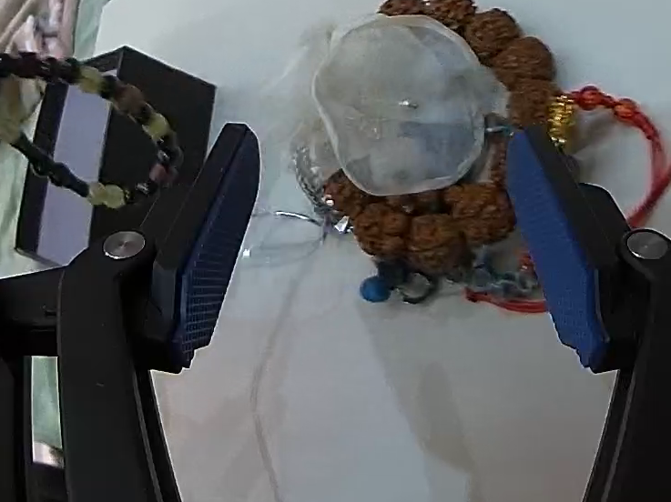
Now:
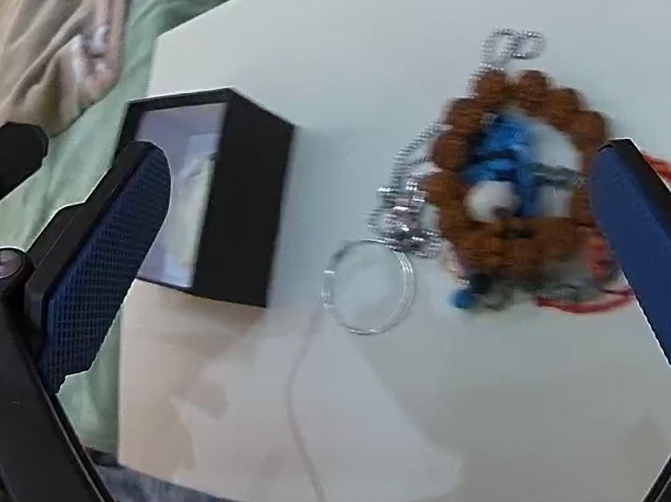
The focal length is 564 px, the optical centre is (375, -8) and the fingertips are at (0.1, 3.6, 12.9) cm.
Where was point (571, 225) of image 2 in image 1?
[494, 194]
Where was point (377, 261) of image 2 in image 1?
[290, 241]
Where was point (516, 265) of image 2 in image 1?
[423, 249]
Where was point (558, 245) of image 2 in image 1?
[480, 220]
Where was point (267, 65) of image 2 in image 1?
[194, 26]
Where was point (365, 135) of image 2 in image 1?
[281, 89]
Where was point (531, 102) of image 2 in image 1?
[449, 31]
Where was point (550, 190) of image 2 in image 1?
[473, 146]
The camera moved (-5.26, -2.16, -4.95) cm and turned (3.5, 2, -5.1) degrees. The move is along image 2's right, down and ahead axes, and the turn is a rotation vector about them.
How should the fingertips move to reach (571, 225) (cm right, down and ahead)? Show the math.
Match in image 1: (494, 194)
Lens distortion: too large to triangulate
Estimated depth ≈ 19.7 cm
Right of the camera ≈ 7.7 cm
Down from the camera ≈ 9.1 cm
From the fingertips = (right, down, depth) - fingertips = (7.7, 9.1, 19.7) - (0.1, 3.6, 12.9) = (7.6, 5.5, 6.8) cm
Between the fingers? no
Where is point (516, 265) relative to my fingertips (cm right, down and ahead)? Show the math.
Match in image 1: (423, 249)
Lens distortion: too large to triangulate
Estimated depth ≈ 19.5 cm
Right of the camera ≈ 5.5 cm
Down from the camera ≈ 10.5 cm
From the fingertips = (right, down, depth) - fingertips = (5.5, 10.5, 19.5) - (0.1, 3.6, 12.9) = (5.4, 6.9, 6.6) cm
Between the fingers? no
